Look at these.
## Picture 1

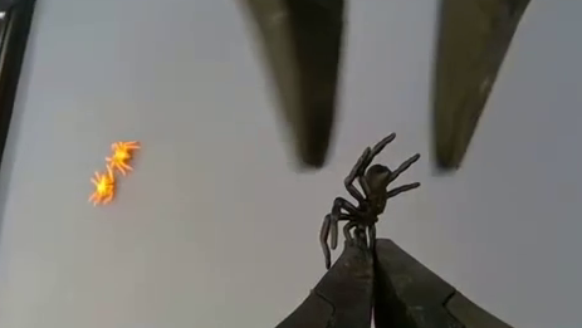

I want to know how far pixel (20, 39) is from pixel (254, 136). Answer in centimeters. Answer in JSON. {"answer_cm": 36.3}
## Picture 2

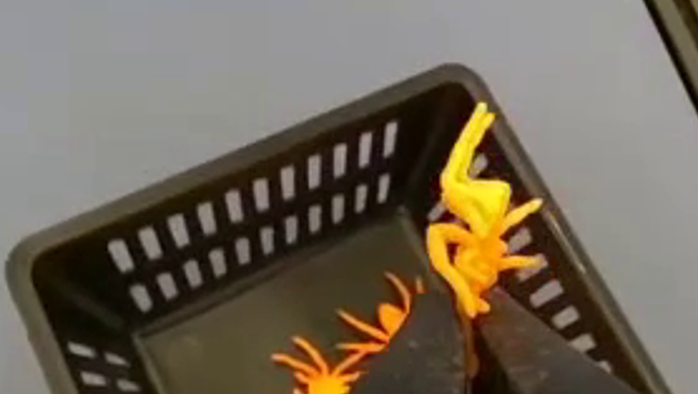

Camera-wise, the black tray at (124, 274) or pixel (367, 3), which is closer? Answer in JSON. {"answer": "black tray at (124, 274)"}
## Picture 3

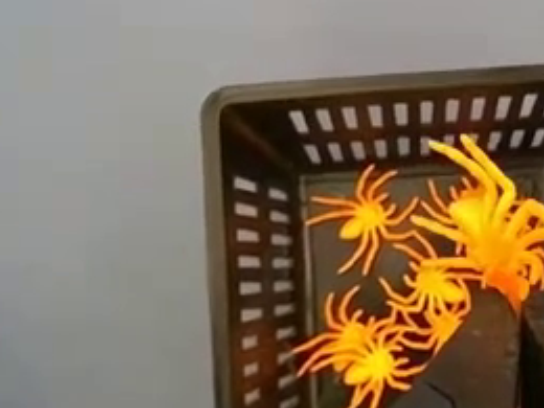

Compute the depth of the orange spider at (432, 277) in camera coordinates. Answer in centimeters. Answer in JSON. {"answer_cm": 19.8}
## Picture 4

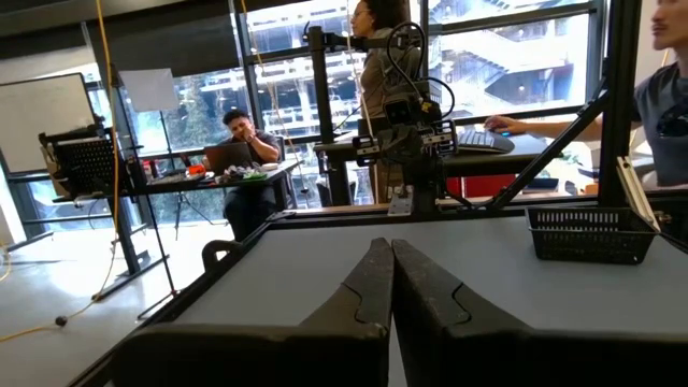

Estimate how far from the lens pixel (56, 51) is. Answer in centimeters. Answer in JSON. {"answer_cm": 319.7}
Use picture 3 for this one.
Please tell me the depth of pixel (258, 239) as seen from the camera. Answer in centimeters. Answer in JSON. {"answer_cm": 18.6}
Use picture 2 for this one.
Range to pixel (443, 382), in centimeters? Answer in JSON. {"answer_cm": 7.7}
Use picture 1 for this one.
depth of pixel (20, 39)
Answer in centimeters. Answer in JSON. {"answer_cm": 49.0}
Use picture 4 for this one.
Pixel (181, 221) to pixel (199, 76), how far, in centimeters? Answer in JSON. {"answer_cm": 149.5}
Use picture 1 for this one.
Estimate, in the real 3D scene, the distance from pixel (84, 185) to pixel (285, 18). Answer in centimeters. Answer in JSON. {"answer_cm": 32.3}
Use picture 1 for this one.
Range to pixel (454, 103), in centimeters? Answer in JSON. {"answer_cm": 8.5}
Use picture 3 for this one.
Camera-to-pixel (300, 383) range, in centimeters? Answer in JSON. {"answer_cm": 20.3}
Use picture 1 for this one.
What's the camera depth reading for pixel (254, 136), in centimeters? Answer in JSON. {"answer_cm": 29.3}
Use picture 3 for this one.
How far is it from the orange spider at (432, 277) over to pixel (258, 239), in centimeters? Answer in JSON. {"answer_cm": 5.4}
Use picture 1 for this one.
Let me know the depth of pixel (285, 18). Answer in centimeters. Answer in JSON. {"answer_cm": 10.2}
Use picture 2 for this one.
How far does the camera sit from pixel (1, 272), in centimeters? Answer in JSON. {"answer_cm": 21.4}
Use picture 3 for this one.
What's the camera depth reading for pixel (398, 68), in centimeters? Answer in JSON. {"answer_cm": 21.9}
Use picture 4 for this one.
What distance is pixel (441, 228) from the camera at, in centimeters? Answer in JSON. {"answer_cm": 70.5}
